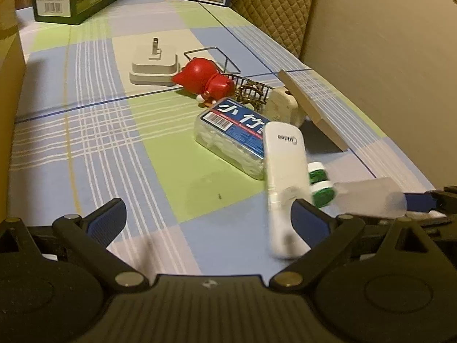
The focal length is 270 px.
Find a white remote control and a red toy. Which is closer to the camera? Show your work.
White remote control: at (285, 160), depth: about 21.1 cm
Red toy: at (201, 77), depth: about 31.1 cm
Compare the depths: 21.1 < 31.1
Closer: white remote control
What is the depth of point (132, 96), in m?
0.32
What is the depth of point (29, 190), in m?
0.20
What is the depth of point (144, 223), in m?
0.20
